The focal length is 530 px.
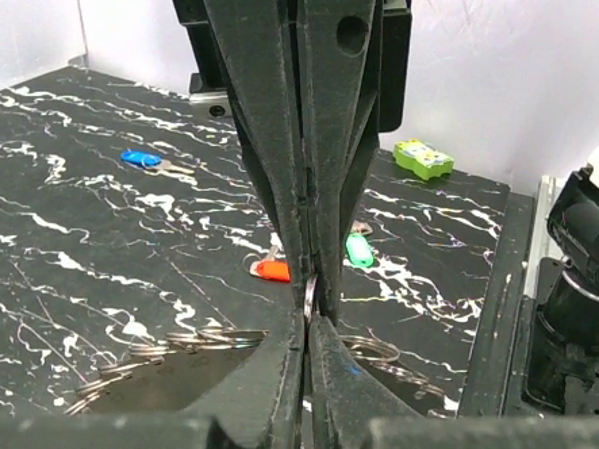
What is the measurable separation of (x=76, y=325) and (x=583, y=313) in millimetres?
407

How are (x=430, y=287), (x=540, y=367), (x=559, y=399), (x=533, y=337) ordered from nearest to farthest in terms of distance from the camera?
(x=559, y=399) < (x=540, y=367) < (x=533, y=337) < (x=430, y=287)

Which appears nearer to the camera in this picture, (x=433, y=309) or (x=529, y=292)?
(x=433, y=309)

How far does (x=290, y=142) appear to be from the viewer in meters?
0.145

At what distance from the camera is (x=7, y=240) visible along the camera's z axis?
0.500 meters

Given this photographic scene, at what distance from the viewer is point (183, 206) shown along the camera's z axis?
571 mm

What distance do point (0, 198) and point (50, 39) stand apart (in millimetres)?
389

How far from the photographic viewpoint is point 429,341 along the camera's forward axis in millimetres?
439

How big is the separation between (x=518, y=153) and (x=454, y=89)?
0.385 feet

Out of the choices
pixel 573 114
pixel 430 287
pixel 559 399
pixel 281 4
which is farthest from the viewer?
pixel 573 114

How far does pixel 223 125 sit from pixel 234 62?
2.021 ft

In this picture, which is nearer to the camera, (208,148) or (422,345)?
(422,345)

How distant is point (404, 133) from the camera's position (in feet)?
2.410

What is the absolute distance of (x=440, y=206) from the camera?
0.620m

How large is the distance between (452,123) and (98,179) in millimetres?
444

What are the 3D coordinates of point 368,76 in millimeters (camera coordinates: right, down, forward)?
(23, -48, 176)

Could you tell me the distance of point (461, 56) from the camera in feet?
2.152

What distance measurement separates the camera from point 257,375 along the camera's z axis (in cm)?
9.6

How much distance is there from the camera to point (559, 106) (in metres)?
0.641

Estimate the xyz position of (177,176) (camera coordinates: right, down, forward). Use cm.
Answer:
(-14.0, -5.4, 61.9)

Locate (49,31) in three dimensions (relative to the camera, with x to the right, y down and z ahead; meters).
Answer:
(-0.380, -0.292, 0.831)

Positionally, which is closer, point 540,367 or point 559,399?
point 559,399

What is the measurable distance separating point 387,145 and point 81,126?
405 millimetres
